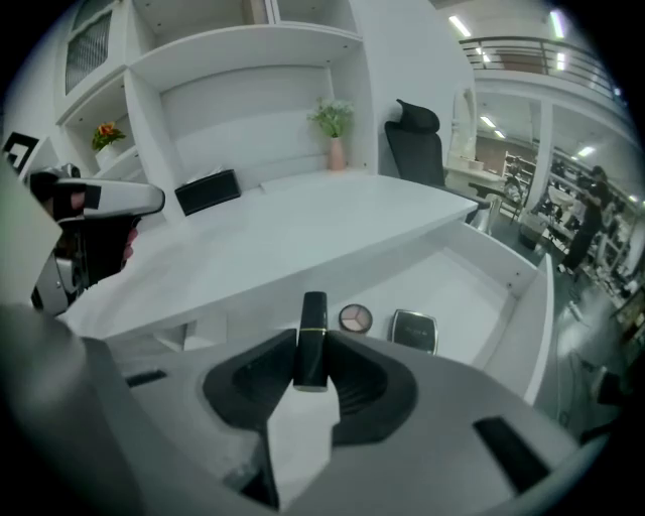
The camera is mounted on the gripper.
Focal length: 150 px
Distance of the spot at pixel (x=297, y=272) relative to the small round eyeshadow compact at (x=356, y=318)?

roughly 12.6cm

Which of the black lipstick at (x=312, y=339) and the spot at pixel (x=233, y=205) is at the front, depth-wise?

The closer one is the black lipstick at (x=312, y=339).

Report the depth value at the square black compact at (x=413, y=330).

Roughly 17.4cm from the viewpoint.

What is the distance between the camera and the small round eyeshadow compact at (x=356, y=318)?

That's 20.7cm.

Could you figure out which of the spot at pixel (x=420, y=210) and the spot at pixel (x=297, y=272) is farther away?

The spot at pixel (x=420, y=210) is farther.

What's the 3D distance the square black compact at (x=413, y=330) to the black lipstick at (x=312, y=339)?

Close to 15.3cm.

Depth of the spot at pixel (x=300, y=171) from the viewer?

Around 61.9cm.

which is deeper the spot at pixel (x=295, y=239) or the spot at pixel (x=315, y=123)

The spot at pixel (x=315, y=123) is more distant.

